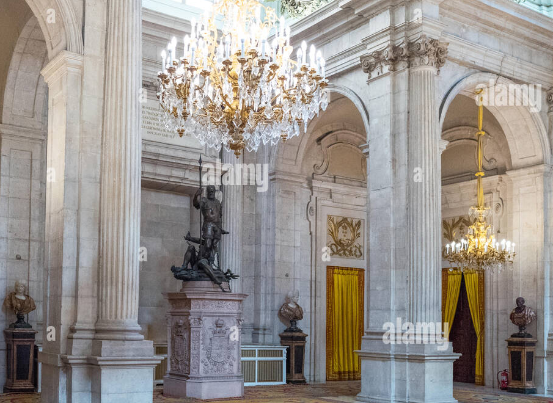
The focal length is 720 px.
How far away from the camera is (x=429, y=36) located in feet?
38.0

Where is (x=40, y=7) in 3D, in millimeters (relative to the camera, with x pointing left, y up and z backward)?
(2810, 2321, -8391)

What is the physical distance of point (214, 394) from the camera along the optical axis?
1137 cm

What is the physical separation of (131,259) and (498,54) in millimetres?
8248

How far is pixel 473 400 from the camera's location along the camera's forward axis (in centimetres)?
1195

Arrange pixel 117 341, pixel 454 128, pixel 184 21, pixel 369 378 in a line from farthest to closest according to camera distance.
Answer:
pixel 454 128, pixel 184 21, pixel 369 378, pixel 117 341

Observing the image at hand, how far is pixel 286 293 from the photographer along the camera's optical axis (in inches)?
608

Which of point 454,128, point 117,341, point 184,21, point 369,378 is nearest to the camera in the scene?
point 117,341

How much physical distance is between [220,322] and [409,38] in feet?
18.2

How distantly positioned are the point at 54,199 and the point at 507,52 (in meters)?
8.97

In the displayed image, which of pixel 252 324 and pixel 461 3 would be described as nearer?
pixel 461 3

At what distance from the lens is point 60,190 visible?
8.10 metres

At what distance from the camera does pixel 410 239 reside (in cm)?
1120

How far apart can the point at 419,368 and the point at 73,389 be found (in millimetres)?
5274

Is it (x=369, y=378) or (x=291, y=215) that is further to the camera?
(x=291, y=215)

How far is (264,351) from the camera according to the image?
14.6 m

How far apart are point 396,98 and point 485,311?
20.3 feet

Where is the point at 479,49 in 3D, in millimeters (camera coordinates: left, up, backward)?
(-3566, 2678, -12807)

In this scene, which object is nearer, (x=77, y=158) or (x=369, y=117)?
(x=77, y=158)

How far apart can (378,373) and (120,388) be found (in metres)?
4.86

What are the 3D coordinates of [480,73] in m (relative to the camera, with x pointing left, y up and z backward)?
(-3.60, 2.26, -12.88)

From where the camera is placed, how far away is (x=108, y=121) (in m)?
8.21

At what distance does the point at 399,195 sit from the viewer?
1148cm
